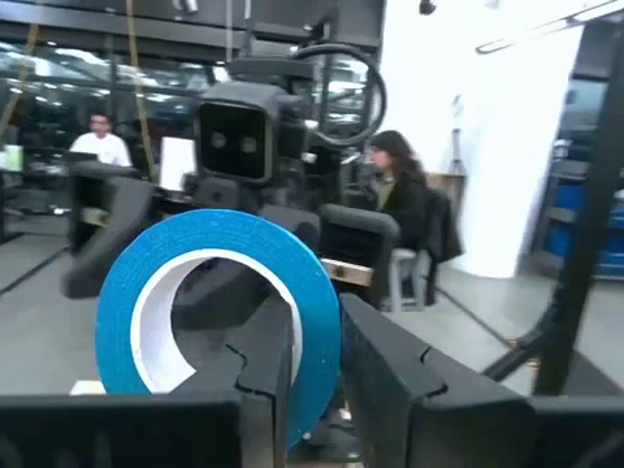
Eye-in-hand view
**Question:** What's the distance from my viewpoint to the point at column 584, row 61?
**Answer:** about 4.798 metres

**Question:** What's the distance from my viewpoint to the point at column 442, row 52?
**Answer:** about 4.814 metres

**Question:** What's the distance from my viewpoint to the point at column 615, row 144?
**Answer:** about 0.595 metres

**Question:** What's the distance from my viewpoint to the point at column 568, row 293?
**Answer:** about 0.641 metres

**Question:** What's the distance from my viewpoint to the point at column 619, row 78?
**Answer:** about 0.579 metres

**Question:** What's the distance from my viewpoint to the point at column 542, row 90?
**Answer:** about 4.242 metres

